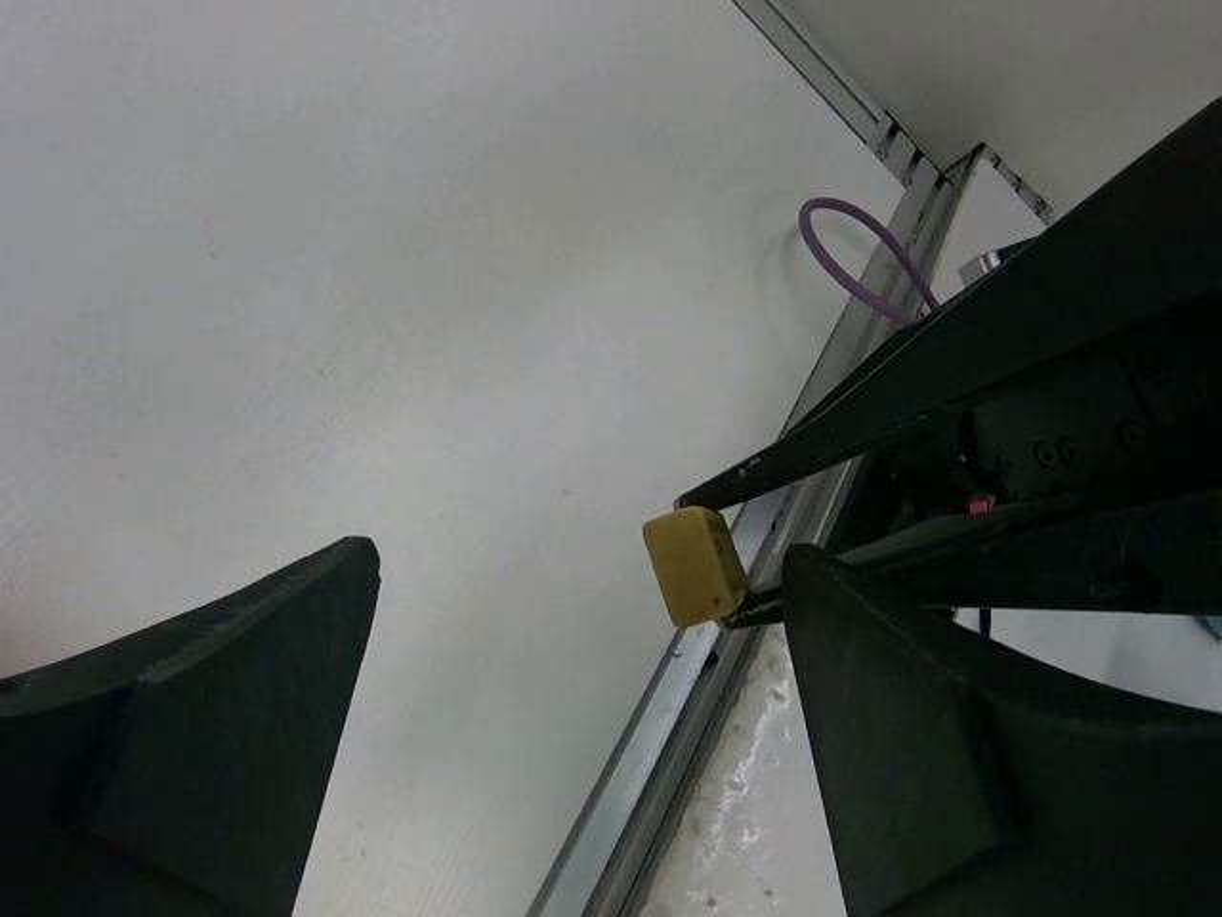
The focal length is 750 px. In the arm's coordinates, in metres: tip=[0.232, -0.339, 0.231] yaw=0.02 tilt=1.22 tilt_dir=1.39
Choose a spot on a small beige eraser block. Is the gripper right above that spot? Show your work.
Small beige eraser block: pixel (697, 568)
Where the gripper would land: (367, 627)
Offset right in the picture ≈ 0.017 m
Offset up in the picture ≈ -0.003 m
Picture right, in the arm's axes = (cos(yaw), sin(yaw)) = (cos(0.02), sin(0.02)) = (1.000, 0.020)
Picture up, in the arm's axes = (-sin(yaw), cos(yaw)) = (-0.020, 1.000)
Move = offset right × picture right + offset up × picture up = 0.017 × (1.000, 0.020) + (-0.003) × (-0.020, 1.000) = (0.017, -0.003) m
New position = tip + move = (0.232, -0.339) + (0.017, -0.003) = (0.249, -0.342) m
Distance to move = √(0.017² + (-0.003)²) = 0.017 m
Lined up (within 0.02 m)? 0.017 < 0.02, so yes
